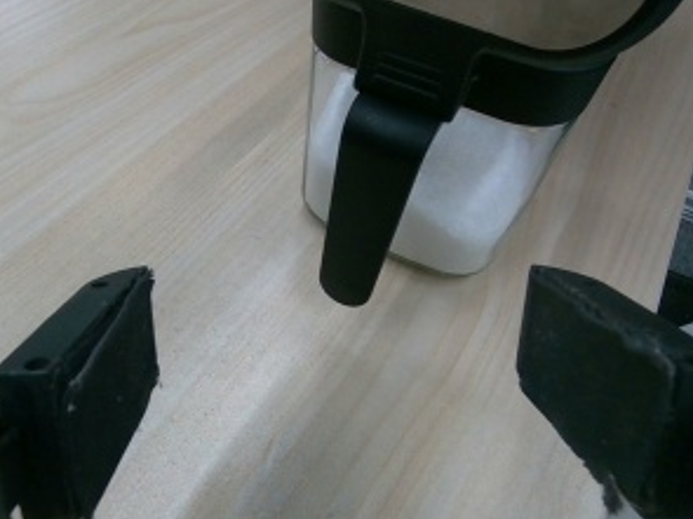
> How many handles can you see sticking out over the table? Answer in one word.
One
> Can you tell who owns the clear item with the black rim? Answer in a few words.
Can't tell from the photo.
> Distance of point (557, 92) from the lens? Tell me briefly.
Approximately 0.119 meters.
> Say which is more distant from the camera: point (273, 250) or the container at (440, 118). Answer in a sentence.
Point (273, 250) is further.
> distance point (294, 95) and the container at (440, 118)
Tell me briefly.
Around 0.136 meters.
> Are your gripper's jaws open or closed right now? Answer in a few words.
They are open.
